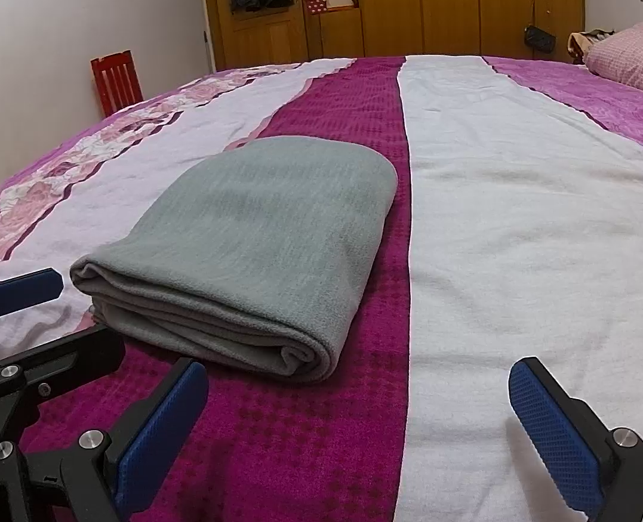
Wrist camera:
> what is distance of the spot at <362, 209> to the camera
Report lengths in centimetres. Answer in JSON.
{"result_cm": 19.9}
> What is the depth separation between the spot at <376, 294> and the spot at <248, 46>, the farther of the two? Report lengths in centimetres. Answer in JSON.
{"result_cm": 274.1}
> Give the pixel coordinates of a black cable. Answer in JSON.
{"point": null}
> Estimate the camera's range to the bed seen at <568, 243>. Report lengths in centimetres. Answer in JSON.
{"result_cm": 18.8}
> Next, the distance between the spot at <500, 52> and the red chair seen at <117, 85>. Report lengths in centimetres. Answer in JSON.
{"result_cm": 253.8}
